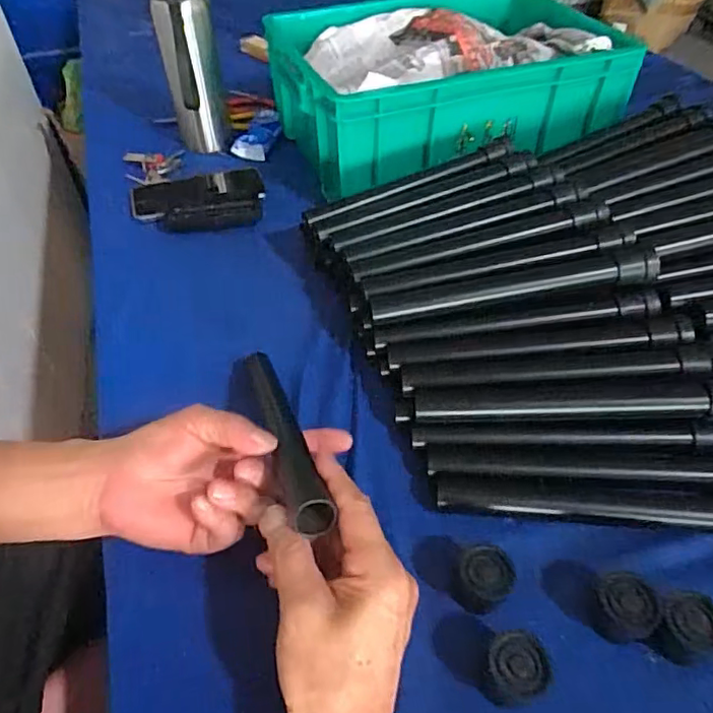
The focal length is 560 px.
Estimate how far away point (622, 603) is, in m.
0.330
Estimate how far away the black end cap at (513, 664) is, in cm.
32.3
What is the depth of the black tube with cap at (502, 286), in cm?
48.1
